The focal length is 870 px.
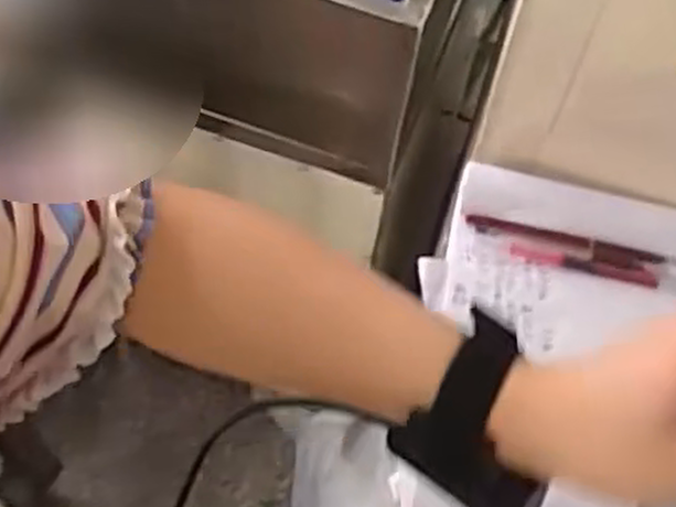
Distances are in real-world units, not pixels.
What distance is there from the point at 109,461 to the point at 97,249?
45.56 inches

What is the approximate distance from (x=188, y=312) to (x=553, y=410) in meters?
0.153

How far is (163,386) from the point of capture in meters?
1.491

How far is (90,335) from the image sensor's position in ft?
1.226

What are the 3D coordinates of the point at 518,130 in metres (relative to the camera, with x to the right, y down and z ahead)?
(0.131, -0.089, 0.627)

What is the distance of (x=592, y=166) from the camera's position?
0.636 m

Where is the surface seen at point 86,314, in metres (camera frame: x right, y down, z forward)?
(-0.103, 0.024, 0.365)

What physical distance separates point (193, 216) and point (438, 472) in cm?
15.9

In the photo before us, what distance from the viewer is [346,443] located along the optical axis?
3.149 feet

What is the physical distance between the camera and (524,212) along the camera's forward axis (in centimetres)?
63.9

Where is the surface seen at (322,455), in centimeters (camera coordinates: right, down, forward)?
(-1.6, 21.2, 96.2)

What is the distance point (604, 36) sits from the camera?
53.9 centimetres

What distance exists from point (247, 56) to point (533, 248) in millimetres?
633

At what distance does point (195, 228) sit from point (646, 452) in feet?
0.643

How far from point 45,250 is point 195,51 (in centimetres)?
86.5

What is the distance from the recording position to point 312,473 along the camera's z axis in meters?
0.954

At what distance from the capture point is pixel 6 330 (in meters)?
0.330

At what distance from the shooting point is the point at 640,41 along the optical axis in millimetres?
530
